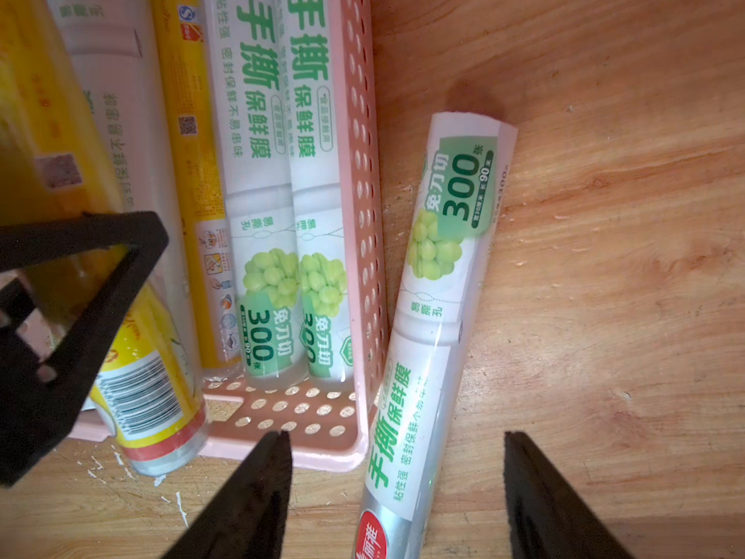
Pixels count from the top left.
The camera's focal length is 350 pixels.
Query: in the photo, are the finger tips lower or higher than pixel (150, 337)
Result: Lower.
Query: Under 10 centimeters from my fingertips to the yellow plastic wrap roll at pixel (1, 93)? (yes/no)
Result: No.
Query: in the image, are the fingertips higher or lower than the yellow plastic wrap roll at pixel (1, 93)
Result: Lower.
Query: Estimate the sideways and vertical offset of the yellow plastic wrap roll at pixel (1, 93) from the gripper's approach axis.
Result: Left 13.6 centimeters and up 8.2 centimeters.
